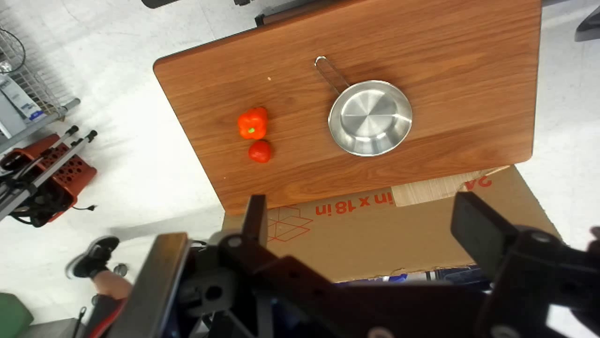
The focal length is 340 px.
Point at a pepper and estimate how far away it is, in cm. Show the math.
Pixel: (253, 119)
Opposite edges: (252, 108), (252, 138)
Span in the image = 138 - 108 = 30 px
True span: about 4.9 cm
Distance from the camera = focal length * true span / span in the image = 340 * 4.9 / 30 = 55.5 cm
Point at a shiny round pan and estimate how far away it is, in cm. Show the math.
Pixel: (369, 121)
Opposite edges: (330, 131), (410, 105)
Span in the image = sqrt((410 - 330)^2 + (131 - 105)^2) = 84 px
True span: about 13.5 cm
Distance from the camera = focal length * true span / span in the image = 340 * 13.5 / 84 = 54.6 cm
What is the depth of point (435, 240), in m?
0.586
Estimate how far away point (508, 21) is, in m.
0.495
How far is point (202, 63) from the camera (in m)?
0.565
